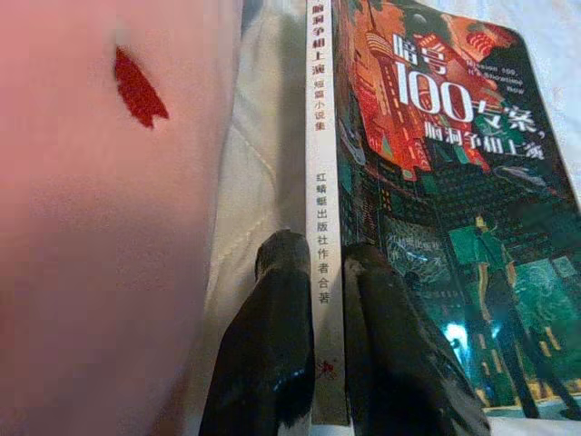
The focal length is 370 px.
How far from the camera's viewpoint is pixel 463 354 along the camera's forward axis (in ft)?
0.41

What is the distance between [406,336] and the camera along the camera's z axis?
6.2 cm

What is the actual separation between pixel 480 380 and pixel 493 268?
0.04m

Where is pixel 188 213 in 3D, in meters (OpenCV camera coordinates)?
(-0.036, -0.002, 0.125)

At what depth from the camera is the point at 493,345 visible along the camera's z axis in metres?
0.12

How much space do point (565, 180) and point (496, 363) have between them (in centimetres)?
9.4

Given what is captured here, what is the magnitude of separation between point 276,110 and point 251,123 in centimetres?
1.4

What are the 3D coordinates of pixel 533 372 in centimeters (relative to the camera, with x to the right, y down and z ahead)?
(8.0, 5.2, 12.3)

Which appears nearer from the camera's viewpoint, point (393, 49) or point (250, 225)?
point (250, 225)

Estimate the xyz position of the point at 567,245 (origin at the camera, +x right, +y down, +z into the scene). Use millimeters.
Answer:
(109, 11, 146)

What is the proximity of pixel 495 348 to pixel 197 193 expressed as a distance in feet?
0.38

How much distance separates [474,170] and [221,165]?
10.6 cm

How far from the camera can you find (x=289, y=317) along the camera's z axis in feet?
0.22

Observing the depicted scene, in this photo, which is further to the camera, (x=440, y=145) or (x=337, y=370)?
(x=440, y=145)

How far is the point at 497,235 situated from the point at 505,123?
62 millimetres

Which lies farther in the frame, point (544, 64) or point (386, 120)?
point (544, 64)

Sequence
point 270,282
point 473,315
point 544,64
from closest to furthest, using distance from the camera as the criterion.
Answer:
point 270,282 → point 473,315 → point 544,64

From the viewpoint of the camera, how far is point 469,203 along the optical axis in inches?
5.85

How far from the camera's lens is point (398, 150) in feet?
0.51

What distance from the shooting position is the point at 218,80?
0.16 m

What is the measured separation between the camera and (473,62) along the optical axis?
7.34 inches

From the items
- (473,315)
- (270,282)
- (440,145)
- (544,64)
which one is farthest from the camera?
(544,64)

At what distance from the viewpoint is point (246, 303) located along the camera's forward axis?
73mm
